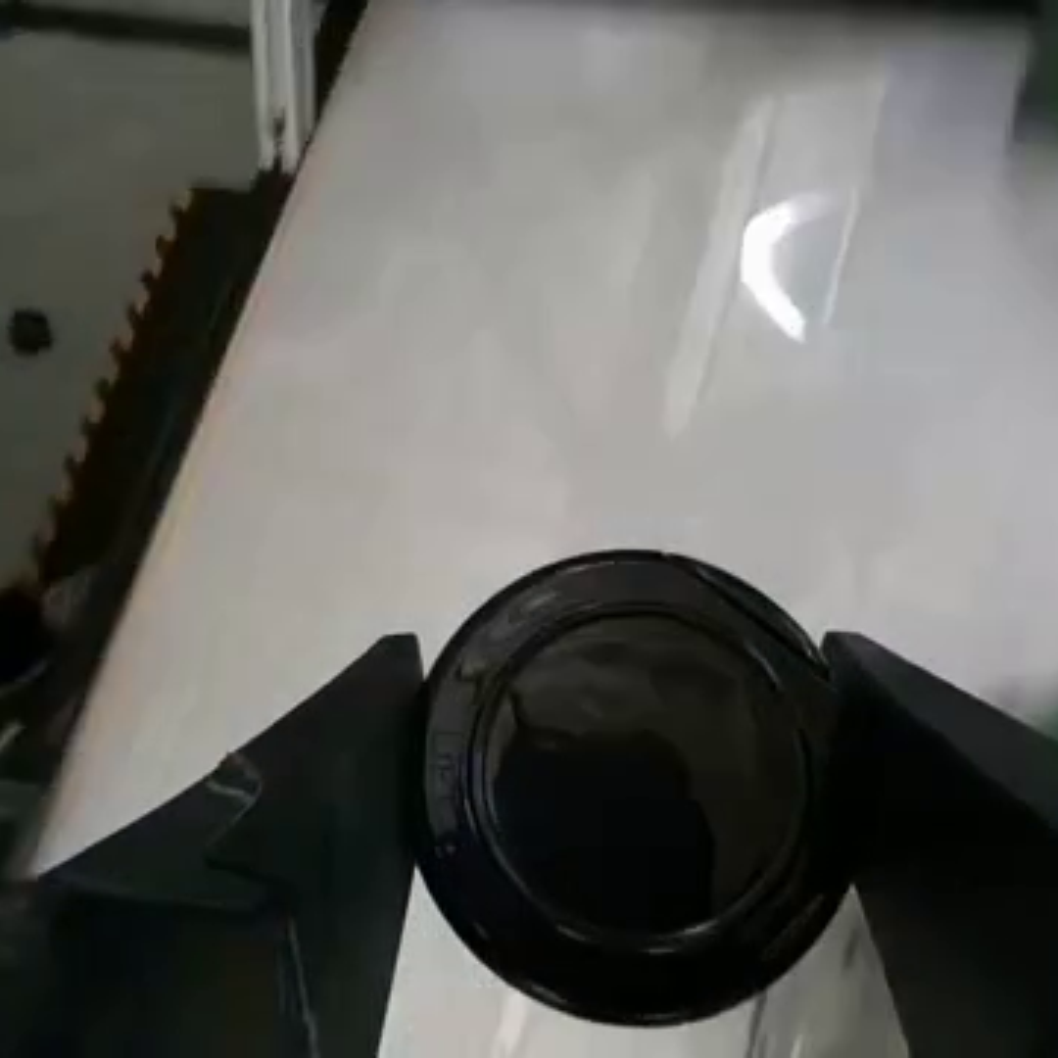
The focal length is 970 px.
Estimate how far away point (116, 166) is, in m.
1.596
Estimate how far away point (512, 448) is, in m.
0.378
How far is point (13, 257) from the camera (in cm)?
156.7
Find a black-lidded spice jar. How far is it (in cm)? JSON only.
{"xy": [624, 771], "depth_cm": 9.1}
